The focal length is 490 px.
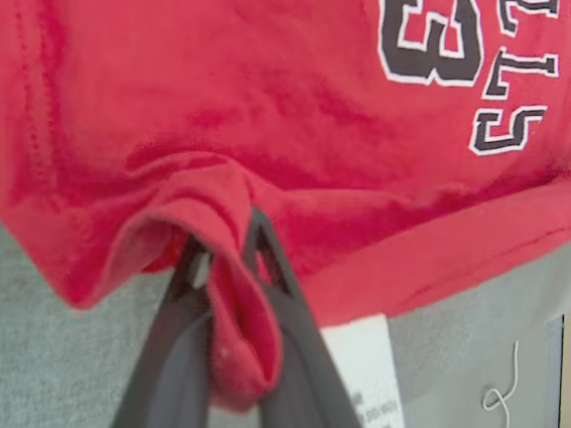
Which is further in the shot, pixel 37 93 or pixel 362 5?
pixel 362 5

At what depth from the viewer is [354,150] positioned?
0.587 feet

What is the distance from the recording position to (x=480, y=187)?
0.795 ft

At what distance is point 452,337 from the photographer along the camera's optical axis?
0.896ft

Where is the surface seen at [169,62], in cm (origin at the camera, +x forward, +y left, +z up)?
(12.4, 3.0, 4.0)

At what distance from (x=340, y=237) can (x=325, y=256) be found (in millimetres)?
11

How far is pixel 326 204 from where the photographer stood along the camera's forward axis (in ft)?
0.546

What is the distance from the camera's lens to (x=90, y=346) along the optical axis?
126 millimetres

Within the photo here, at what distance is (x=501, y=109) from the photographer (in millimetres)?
250

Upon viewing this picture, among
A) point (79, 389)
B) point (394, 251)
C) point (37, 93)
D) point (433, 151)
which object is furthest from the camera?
point (433, 151)

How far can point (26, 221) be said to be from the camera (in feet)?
0.350

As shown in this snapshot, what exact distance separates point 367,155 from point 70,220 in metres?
0.110

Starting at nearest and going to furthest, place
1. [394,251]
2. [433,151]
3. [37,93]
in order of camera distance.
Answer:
[37,93]
[394,251]
[433,151]

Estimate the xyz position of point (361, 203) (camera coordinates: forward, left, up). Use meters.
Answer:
(0.178, -0.026, 0.004)

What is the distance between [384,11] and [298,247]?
0.305 feet

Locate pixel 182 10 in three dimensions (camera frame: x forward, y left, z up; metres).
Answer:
(0.125, 0.027, 0.054)

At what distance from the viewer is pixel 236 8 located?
5.37 inches

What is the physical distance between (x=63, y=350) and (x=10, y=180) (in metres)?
0.046

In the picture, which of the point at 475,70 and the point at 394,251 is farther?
the point at 475,70

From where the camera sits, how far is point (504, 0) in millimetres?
244

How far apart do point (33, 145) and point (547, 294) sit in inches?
13.57

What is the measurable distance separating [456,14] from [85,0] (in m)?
0.165
